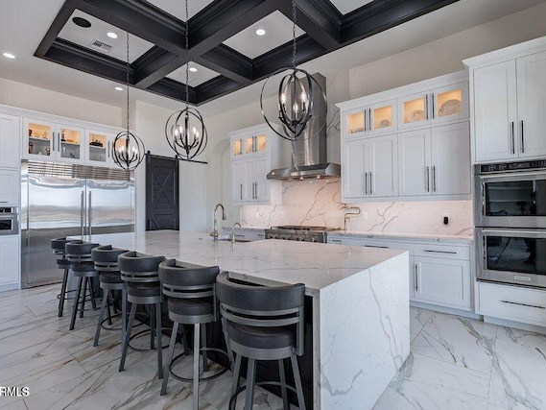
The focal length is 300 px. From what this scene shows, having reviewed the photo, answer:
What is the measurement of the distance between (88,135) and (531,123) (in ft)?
20.8

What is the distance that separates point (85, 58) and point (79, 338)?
3.93 meters

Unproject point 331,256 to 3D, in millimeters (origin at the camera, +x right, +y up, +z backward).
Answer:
(442, -393, -2268)

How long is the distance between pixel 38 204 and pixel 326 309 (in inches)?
205

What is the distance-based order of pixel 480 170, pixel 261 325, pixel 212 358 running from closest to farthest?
pixel 261 325
pixel 212 358
pixel 480 170

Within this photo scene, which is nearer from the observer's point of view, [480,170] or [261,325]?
[261,325]

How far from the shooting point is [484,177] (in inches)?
124

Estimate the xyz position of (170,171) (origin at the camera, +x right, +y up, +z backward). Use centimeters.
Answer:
(-232, 76, -668)

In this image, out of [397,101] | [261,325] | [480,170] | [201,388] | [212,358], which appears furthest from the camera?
[397,101]

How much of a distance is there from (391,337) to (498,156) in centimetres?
225

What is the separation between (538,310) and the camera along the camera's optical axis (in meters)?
2.88

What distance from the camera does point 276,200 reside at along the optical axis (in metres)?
5.65

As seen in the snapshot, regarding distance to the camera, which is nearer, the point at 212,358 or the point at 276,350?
the point at 276,350

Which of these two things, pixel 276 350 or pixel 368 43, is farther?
pixel 368 43

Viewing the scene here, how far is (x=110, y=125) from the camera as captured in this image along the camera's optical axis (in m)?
6.23

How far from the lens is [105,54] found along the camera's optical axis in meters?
4.48

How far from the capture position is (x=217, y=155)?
7432mm

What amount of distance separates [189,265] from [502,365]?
2513 millimetres

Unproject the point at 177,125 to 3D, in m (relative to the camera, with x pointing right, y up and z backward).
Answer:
(-1.09, 0.91, -3.37)

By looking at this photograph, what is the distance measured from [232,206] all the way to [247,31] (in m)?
3.95

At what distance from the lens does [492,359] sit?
7.98ft

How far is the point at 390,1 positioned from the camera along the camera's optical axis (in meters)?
3.37

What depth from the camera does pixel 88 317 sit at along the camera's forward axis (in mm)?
3339
